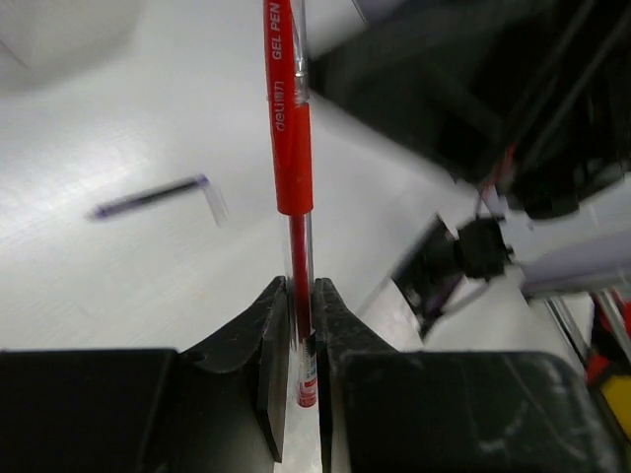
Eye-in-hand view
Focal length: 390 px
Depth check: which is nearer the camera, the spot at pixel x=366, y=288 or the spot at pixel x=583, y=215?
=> The spot at pixel x=583, y=215 is nearer the lens.
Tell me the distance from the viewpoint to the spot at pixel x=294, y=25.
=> 82 mm or so.
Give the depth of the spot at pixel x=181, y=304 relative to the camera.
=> Its depth is about 354 mm.
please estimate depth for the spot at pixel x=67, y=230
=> It's roughly 310 mm from the lens.
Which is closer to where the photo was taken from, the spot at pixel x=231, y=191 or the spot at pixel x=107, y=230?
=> The spot at pixel x=107, y=230 is nearer.
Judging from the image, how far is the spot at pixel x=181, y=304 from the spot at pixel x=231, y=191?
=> About 136 mm, straight-line.
